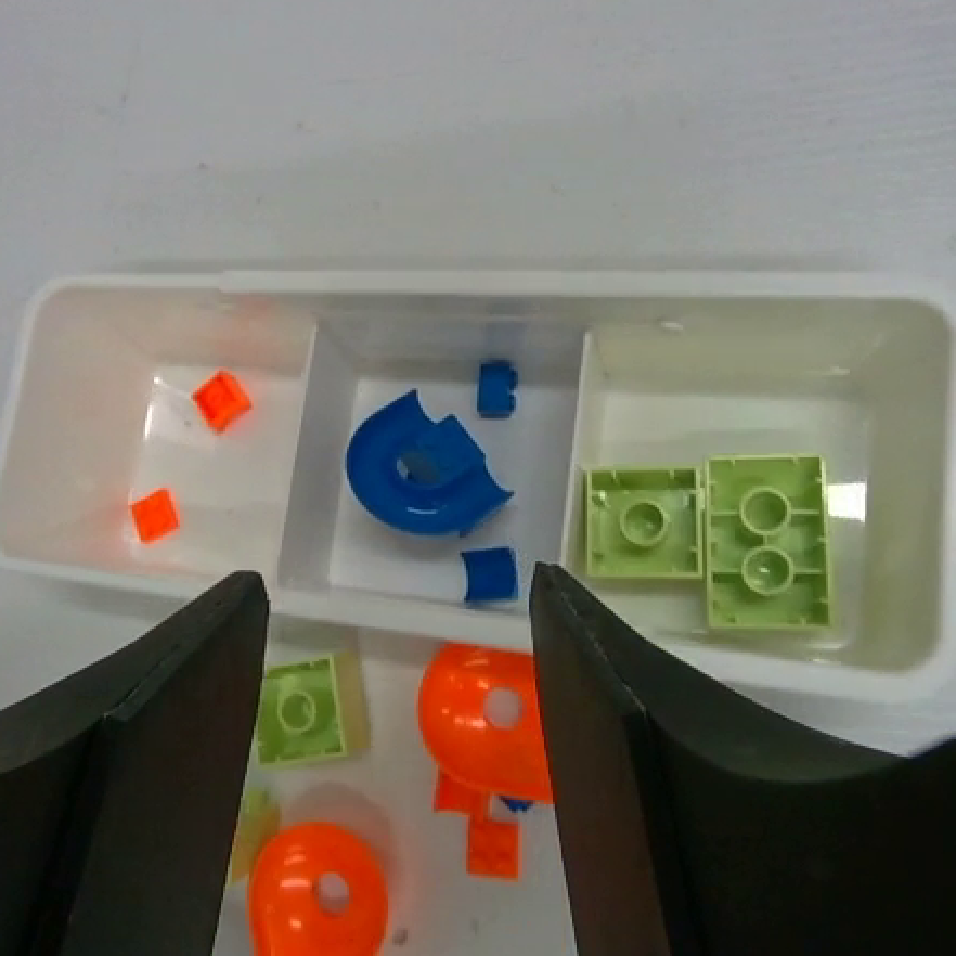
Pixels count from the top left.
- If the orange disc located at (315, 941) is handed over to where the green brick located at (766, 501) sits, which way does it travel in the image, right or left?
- Right
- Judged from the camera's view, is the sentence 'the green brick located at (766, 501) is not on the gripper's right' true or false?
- False
